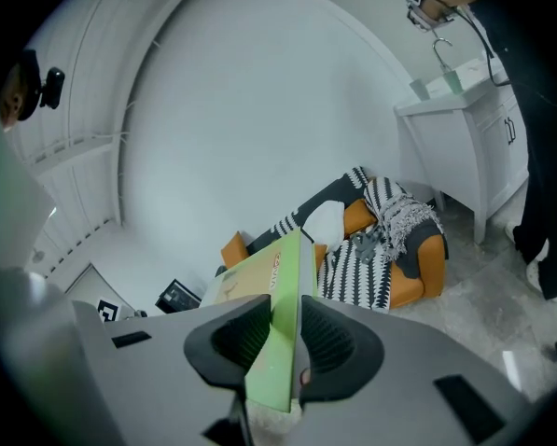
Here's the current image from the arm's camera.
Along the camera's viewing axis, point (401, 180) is 29.9 in out.
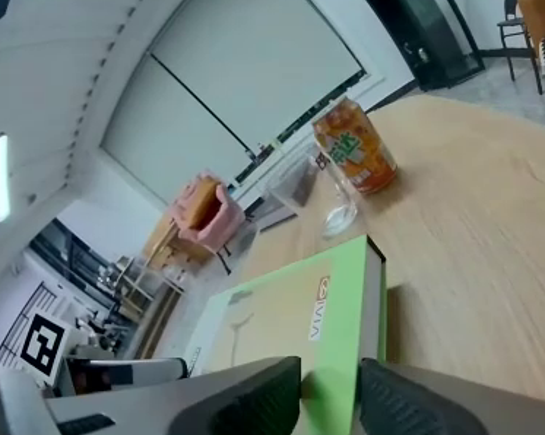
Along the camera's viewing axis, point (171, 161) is 137.2 in out.
